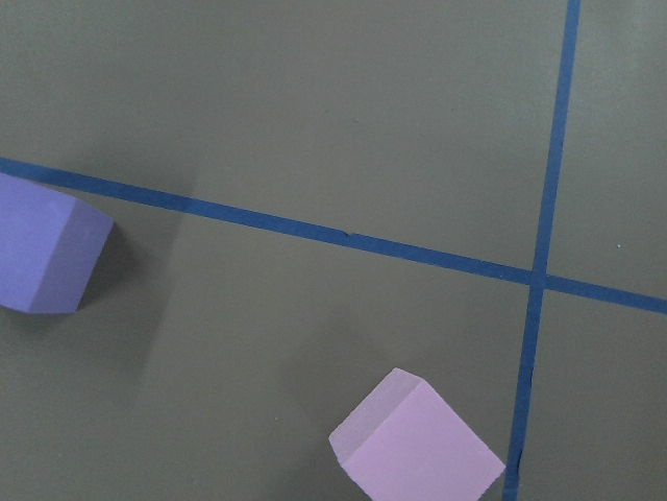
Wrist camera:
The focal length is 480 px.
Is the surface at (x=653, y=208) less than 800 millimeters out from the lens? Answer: yes
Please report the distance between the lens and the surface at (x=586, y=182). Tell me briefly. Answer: 345 millimeters.
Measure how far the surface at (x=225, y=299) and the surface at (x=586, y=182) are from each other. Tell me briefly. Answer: About 264 millimeters, straight-line.
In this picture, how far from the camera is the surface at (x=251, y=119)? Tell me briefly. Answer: Roughly 319 millimeters.
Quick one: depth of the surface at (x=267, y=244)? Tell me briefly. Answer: Roughly 311 millimeters.
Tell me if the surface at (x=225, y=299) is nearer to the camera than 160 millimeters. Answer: no
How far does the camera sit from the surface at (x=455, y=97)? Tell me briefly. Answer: 340 millimeters.
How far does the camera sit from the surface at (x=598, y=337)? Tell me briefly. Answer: Roughly 332 millimeters.
